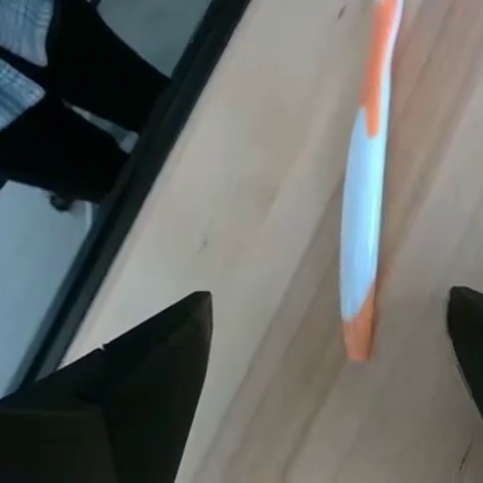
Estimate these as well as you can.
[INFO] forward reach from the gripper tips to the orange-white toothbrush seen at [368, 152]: 23 mm
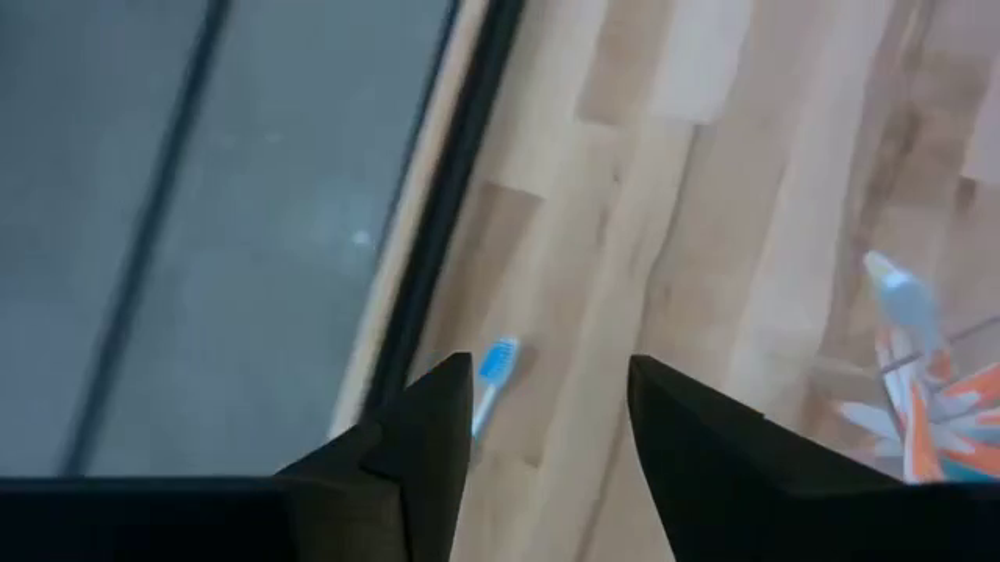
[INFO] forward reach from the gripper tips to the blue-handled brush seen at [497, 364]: 180 mm
